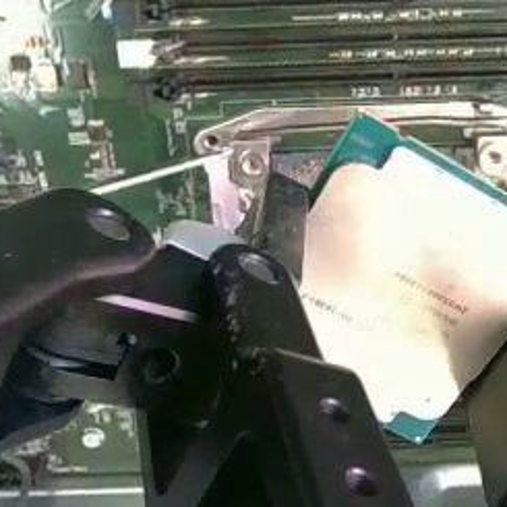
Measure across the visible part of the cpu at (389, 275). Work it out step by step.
True span ≈ 4.2 cm
Endpoints: (305, 223), (503, 345)
Span in the image = √((503 - 305)² + (345 - 223)²) = 233 px
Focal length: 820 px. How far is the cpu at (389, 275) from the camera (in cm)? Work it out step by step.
Depth = focal length × true span / span in the image = 820 × 4.2 / 233 = 14.8 cm
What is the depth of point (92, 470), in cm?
29.9
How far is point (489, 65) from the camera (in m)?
0.232
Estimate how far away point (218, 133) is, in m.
0.241
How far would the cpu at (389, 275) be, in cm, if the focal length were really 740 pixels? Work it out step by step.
Depth = focal length × true span / span in the image = 740 × 4.2 / 233 = 13.3 cm
